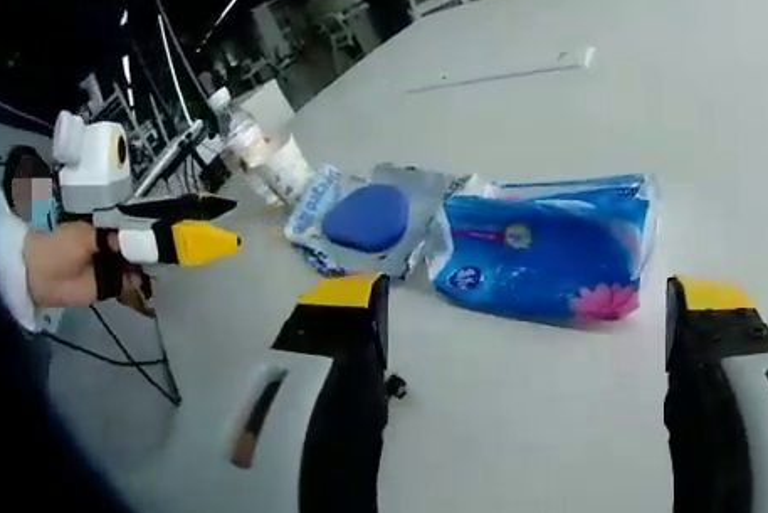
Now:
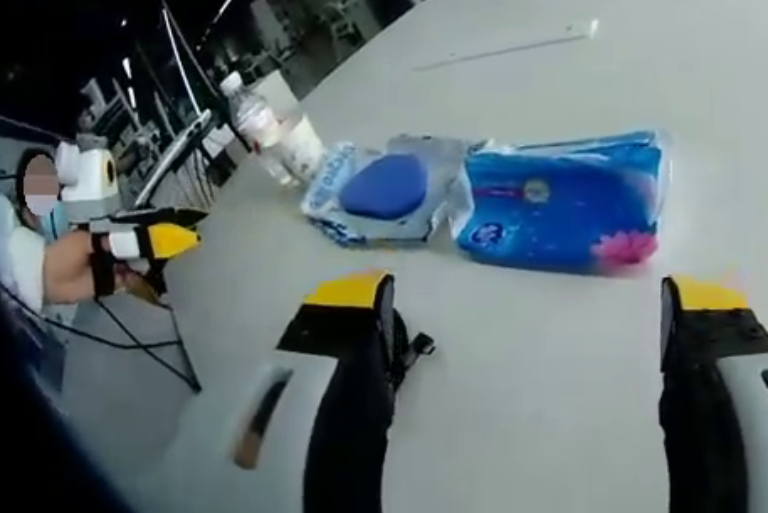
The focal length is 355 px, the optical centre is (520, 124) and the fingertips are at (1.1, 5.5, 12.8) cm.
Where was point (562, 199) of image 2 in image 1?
[544, 246]
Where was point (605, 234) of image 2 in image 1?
[586, 287]
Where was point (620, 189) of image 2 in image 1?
[604, 240]
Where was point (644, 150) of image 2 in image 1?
[631, 198]
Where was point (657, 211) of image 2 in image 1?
[641, 266]
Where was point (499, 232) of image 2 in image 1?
[477, 277]
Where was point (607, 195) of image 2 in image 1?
[590, 246]
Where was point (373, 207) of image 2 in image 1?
[354, 238]
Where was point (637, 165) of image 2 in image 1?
[623, 216]
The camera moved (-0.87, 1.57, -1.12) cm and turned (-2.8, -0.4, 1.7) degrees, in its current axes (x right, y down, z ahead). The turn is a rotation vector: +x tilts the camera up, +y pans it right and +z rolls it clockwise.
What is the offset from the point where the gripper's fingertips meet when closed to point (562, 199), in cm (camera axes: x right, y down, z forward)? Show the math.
Match in image 1: (544, 246)
Lens distortion: too large to triangulate
Depth ≈ 21.9 cm
Right of the camera = (x - centre x) × depth / focal length = (562 - 520) × 21.9 / 355 = 2.6 cm
Down from the camera = (y - centre y) × depth / focal length = (199 - 124) × 21.9 / 355 = 4.6 cm
From the fingertips = (right, down, depth) - fingertips = (2.6, 4.6, 21.9) - (1.1, 5.5, 12.8) = (1.5, -0.9, 9.1) cm
Between the fingers? no
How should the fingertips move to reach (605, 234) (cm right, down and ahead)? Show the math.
Match in image 1: (586, 287)
Lens distortion: too large to triangulate
Depth ≈ 18.6 cm
Right of the camera ≈ 4.7 cm
Down from the camera ≈ 6.1 cm
From the fingertips = (right, down, depth) - fingertips = (4.7, 6.1, 18.6) - (1.1, 5.5, 12.8) = (3.6, 0.6, 5.8) cm
Between the fingers? no
